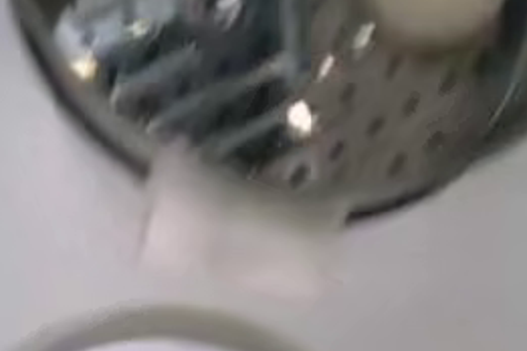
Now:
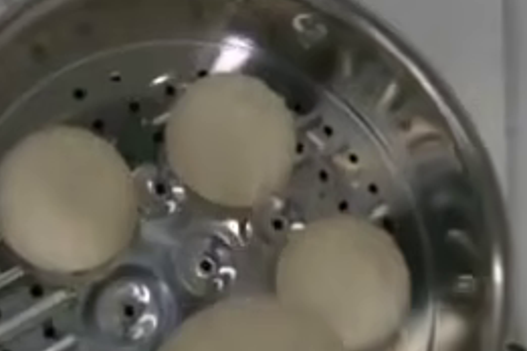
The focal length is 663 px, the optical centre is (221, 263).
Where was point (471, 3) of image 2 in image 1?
out of view
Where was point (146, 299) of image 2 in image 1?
out of view
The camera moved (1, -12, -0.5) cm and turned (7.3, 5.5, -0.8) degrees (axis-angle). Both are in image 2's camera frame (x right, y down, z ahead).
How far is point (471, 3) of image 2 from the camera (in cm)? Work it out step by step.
Same point in image 1: out of view, so can't triangulate
Depth by eye ≈ 66.1 cm
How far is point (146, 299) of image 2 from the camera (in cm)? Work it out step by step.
Same point in image 1: out of view, so can't triangulate
Depth by eye ≈ 36.3 cm
